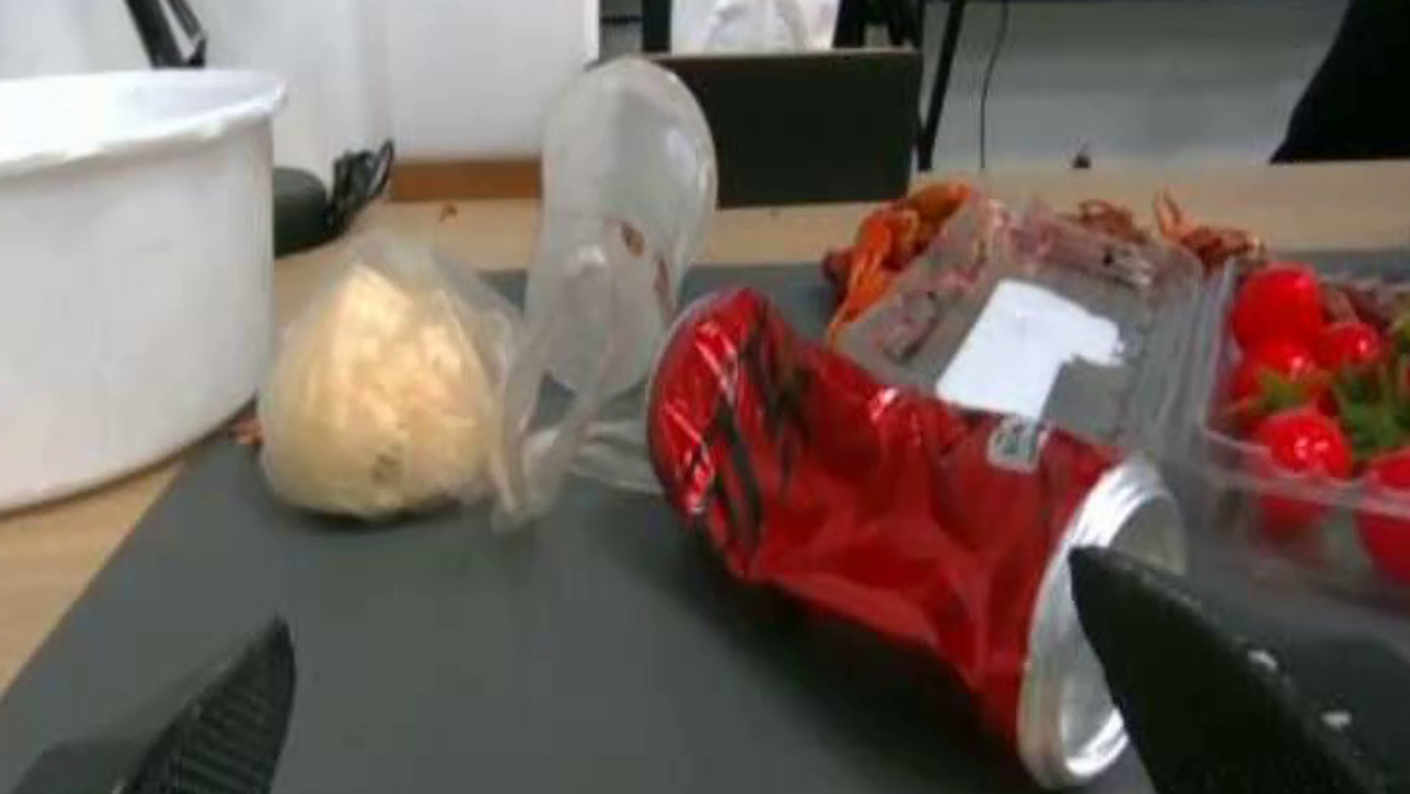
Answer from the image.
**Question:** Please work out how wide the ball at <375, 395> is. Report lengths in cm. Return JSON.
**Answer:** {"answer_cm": 8}

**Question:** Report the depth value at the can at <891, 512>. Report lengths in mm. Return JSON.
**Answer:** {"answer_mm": 230}

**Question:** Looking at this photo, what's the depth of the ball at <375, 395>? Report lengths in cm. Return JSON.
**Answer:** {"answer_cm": 30}

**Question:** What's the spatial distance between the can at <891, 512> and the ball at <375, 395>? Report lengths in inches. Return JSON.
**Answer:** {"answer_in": 6}

